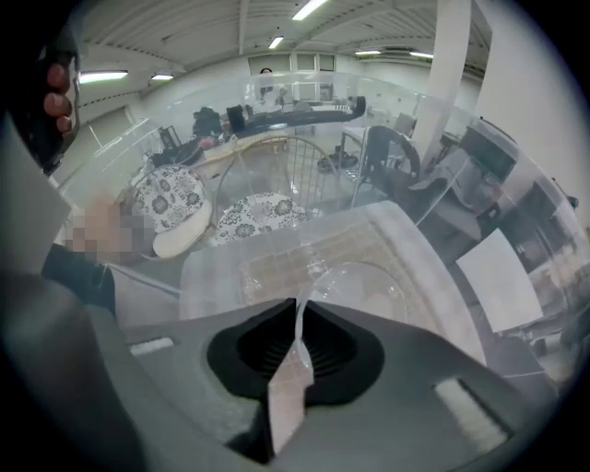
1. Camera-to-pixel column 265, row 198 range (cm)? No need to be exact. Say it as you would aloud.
sixty-four centimetres
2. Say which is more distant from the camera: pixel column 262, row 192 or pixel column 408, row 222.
pixel column 262, row 192
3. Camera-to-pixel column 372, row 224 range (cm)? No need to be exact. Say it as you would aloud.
thirty-three centimetres
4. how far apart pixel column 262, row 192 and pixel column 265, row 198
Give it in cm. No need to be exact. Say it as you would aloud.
five centimetres
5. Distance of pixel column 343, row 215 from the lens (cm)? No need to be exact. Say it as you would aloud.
thirty-five centimetres
